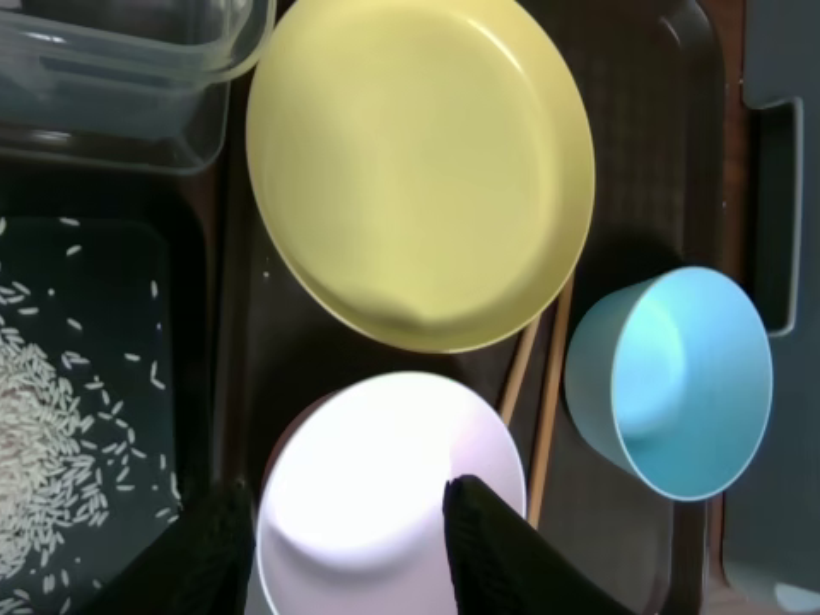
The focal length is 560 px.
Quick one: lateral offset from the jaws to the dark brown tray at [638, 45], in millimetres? right: 179 millimetres
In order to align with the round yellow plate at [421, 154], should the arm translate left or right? right
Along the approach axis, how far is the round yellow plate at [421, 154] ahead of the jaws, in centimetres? 21 centimetres
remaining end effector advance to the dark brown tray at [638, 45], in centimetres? 30 centimetres
